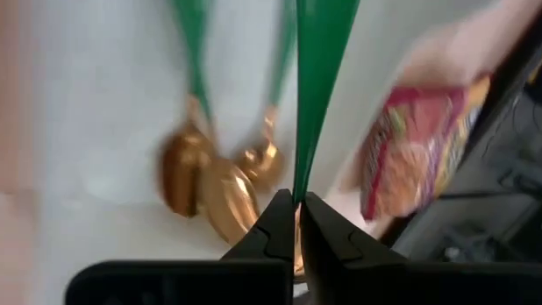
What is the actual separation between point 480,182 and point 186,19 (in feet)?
11.276

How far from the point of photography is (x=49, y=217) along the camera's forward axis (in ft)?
0.540

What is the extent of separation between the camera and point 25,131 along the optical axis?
135 mm

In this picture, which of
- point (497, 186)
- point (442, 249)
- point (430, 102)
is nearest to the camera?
point (430, 102)

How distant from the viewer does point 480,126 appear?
0.294 metres

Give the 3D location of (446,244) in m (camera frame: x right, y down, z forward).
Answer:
(2.149, 1.132, 3.450)

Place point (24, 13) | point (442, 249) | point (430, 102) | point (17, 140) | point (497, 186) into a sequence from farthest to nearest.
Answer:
point (442, 249), point (497, 186), point (430, 102), point (17, 140), point (24, 13)

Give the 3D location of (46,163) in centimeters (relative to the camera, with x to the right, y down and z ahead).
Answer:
(-11.7, 0.6, 14.6)

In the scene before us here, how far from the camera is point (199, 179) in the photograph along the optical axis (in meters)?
0.162

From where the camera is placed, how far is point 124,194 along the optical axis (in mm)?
171

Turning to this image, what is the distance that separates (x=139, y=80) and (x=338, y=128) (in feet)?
0.483

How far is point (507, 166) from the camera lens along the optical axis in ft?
9.261

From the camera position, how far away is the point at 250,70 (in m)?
0.160

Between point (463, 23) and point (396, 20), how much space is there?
7.2cm

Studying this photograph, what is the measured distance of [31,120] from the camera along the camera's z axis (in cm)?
13.4

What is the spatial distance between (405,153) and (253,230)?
0.596ft

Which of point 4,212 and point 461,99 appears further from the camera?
point 461,99

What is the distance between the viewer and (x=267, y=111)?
179 mm

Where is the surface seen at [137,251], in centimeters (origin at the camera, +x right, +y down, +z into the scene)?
(-9.8, 7.2, 20.6)

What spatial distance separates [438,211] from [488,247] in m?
0.825

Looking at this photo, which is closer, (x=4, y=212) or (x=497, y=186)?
(x=4, y=212)

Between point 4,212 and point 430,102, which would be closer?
point 4,212

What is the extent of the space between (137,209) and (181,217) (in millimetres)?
31
